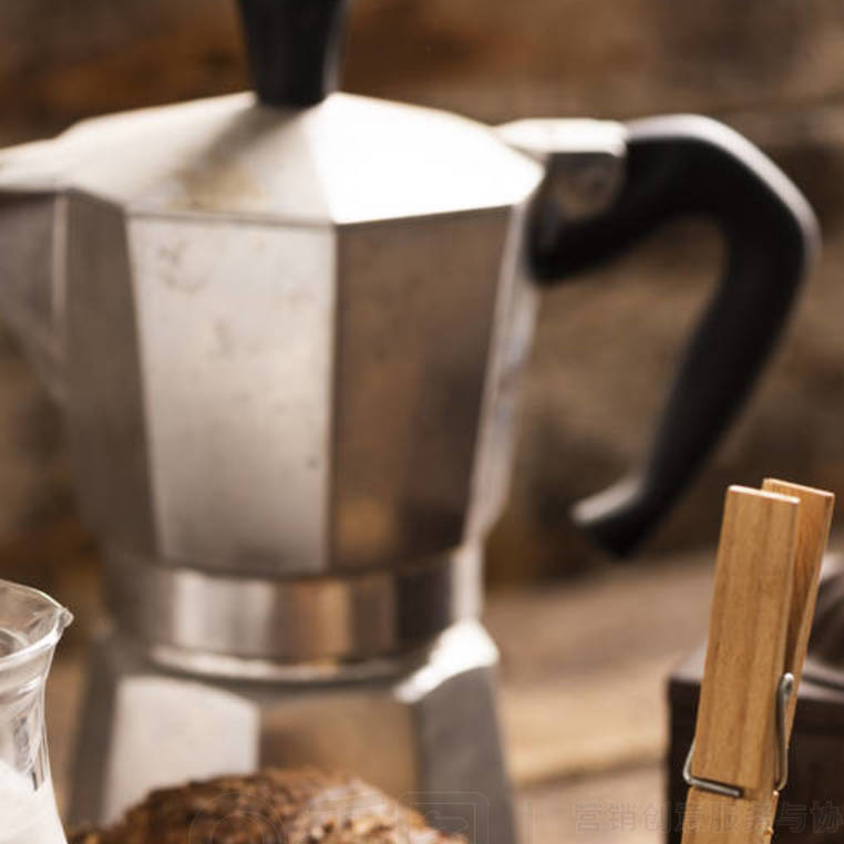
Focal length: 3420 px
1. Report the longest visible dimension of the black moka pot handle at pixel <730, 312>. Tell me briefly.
Taking its longest dimension, the black moka pot handle at pixel <730, 312> measures about 87 mm.
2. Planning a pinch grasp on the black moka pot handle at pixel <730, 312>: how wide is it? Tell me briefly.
The real width of the black moka pot handle at pixel <730, 312> is roughly 54 mm.
